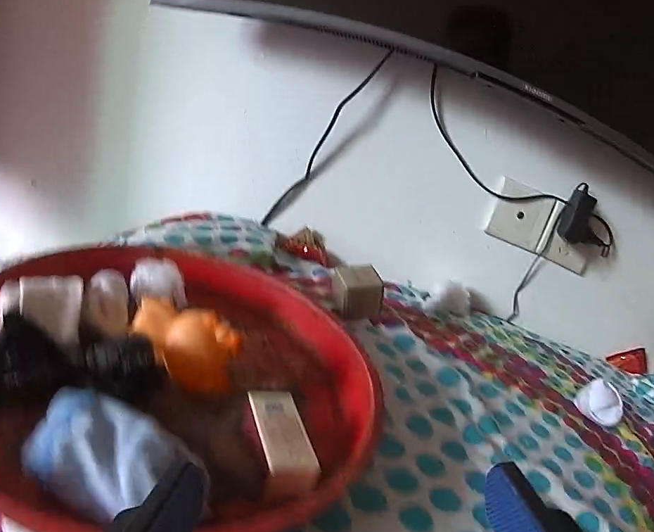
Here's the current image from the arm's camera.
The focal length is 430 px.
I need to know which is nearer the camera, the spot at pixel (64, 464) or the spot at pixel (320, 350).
spot at pixel (64, 464)
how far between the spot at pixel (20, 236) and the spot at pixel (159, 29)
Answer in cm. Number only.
46.4
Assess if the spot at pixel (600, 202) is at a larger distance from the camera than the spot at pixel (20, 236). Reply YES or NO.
NO.
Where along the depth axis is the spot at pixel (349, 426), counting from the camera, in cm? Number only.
28.9
